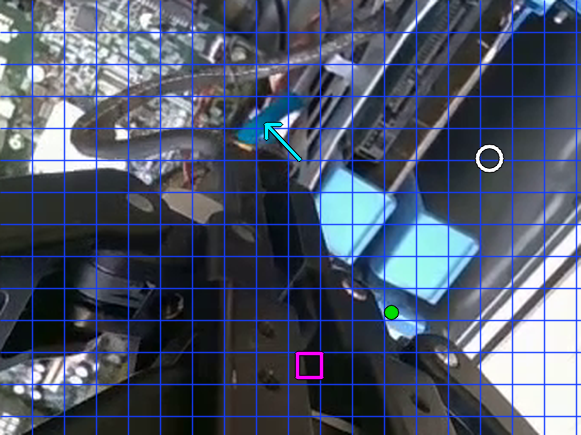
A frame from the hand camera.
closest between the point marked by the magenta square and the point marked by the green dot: the point marked by the magenta square
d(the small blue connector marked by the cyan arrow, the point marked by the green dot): 8.0 cm
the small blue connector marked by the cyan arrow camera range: 24.6 cm
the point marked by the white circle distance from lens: 27.4 cm
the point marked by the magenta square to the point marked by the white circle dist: 18.3 cm
